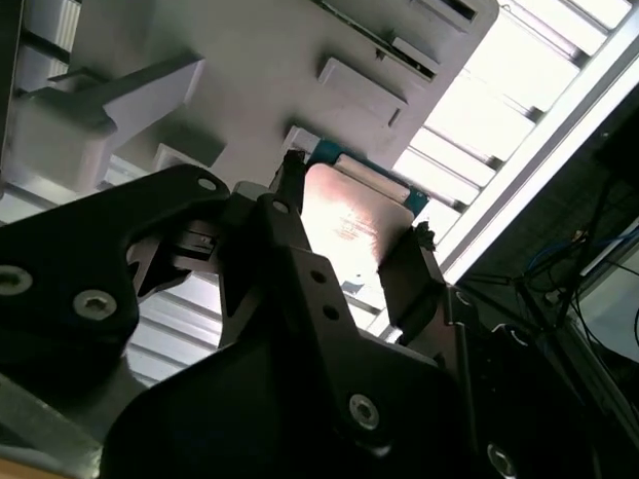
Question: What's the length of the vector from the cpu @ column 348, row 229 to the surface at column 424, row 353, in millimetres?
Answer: Roughly 58 mm.

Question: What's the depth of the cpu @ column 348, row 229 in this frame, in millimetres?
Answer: Roughly 149 mm.

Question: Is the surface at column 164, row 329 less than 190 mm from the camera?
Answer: No.

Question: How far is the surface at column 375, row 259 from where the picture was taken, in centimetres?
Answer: Roughly 15.5 cm.

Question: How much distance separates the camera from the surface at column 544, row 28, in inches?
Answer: Roughly 9.6 in.

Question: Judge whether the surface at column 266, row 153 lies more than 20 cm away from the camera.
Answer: Yes.

